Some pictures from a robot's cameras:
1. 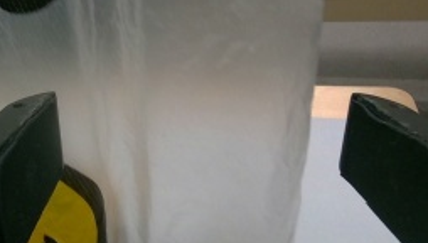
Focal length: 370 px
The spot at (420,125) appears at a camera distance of 83 millimetres.
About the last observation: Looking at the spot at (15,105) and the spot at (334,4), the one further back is the spot at (334,4).
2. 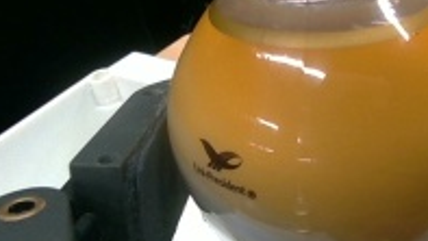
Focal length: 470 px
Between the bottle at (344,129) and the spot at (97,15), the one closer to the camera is the bottle at (344,129).
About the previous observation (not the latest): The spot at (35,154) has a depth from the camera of 84 millimetres.
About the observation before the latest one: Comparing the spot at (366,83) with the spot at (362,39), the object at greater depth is the spot at (362,39).
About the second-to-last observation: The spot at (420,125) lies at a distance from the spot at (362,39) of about 2194 millimetres.
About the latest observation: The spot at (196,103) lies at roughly 73 millimetres from the camera.
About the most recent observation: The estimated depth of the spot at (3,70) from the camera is 1216 millimetres.
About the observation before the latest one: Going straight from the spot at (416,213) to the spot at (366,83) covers 1795 millimetres.
